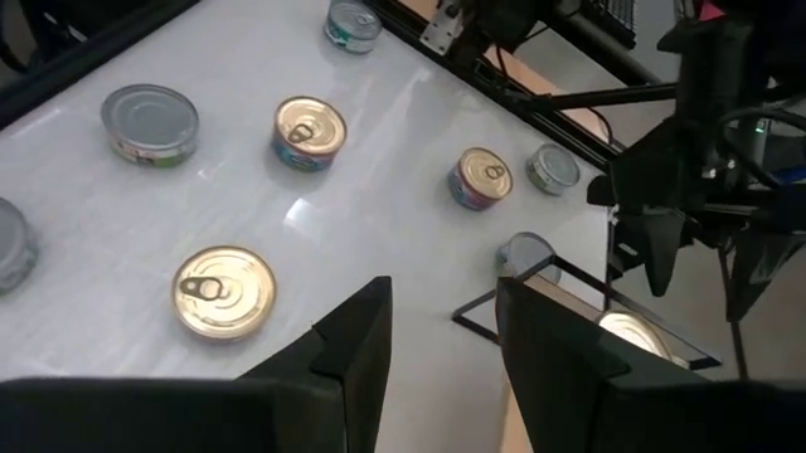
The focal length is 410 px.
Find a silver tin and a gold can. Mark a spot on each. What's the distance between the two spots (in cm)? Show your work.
Silver tin: at (149, 115), depth ≈ 41.4 cm
Gold can: at (224, 287), depth ≈ 36.1 cm
Offset in the image plane ≈ 19.8 cm
Depth offset = 41.4 - 36.1 = 5.3 cm
Distance = sqrt(offset in the image plane^2 + depth offset^2) = sqrt(19.8^2 + 5.3^2) = 20.5 cm
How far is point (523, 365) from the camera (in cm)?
8.7
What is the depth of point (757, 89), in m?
0.272
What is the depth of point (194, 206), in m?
0.425
